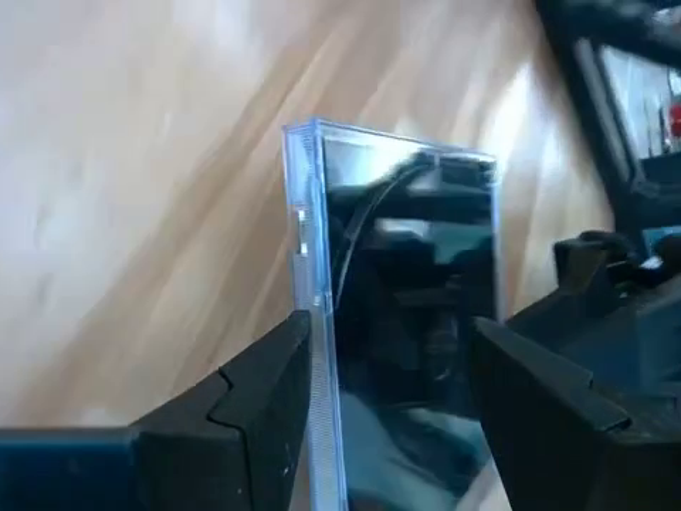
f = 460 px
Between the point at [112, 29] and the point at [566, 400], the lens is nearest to the point at [566, 400].
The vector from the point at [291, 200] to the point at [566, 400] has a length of 73 mm.
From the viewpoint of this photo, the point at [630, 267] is 130 mm away.
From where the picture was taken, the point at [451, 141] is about 184 mm away.
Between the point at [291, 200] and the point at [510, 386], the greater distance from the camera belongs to the point at [291, 200].
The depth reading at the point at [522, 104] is 251 mm.
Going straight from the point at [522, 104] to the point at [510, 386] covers 213 mm.
